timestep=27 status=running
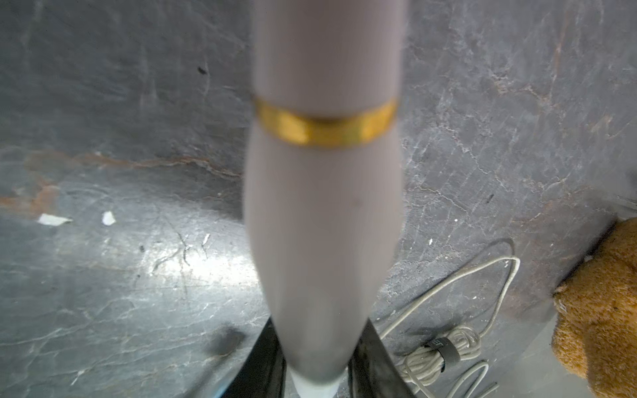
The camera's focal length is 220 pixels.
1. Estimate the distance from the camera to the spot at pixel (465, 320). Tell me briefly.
11.0 inches, roughly.
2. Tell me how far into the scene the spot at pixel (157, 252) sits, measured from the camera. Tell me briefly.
3.6 inches or so.
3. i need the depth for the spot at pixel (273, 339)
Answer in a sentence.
It's roughly 3.1 inches from the lens.
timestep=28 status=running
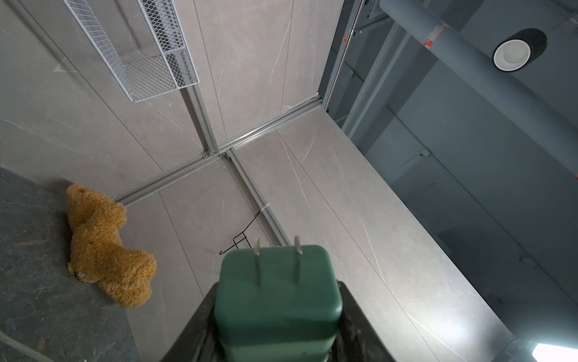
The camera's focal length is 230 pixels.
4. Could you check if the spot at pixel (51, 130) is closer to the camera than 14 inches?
No
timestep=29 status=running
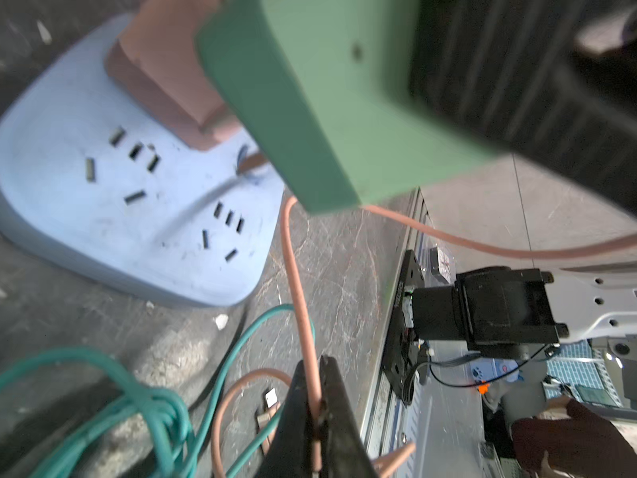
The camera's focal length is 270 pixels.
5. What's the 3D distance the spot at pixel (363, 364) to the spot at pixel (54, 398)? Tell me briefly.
Looks like 8.7 inches.
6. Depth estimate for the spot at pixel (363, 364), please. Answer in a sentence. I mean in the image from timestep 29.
The depth is 10.1 inches.
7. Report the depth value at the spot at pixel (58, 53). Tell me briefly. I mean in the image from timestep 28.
Roughly 14.6 inches from the viewpoint.
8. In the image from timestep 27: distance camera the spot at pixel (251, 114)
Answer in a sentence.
The depth is 3.4 inches.
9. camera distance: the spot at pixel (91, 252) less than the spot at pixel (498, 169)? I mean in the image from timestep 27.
Yes
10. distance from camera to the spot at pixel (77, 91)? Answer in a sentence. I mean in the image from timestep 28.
It's about 17.1 inches away.
